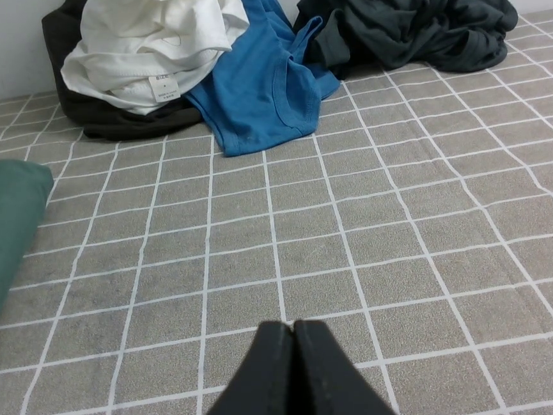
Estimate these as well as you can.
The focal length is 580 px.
What depth does the camera see the spot at x=418, y=362 at? Report lengths in inches. -> Along the camera's viewing axis, the spot at x=418, y=362 is 11.8 inches out.
What depth does the camera see the spot at x=355, y=36 at? Report lengths in inches. -> Along the camera's viewing axis, the spot at x=355, y=36 is 23.7 inches out.
What depth does the camera see the spot at x=70, y=93 at? Report lengths in inches. -> Along the camera's viewing axis, the spot at x=70, y=93 is 24.5 inches out.
What depth does the camera see the spot at x=511, y=317 at? Report lengths in inches. -> Along the camera's viewing axis, the spot at x=511, y=317 is 12.5 inches out.
What depth does the camera see the spot at x=235, y=26 at? Report lengths in inches. -> Along the camera's viewing axis, the spot at x=235, y=26 is 23.7 inches out.
What depth does the camera see the spot at x=69, y=154 at? Report lengths in inches. -> Along the camera's viewing axis, the spot at x=69, y=154 is 22.8 inches out.
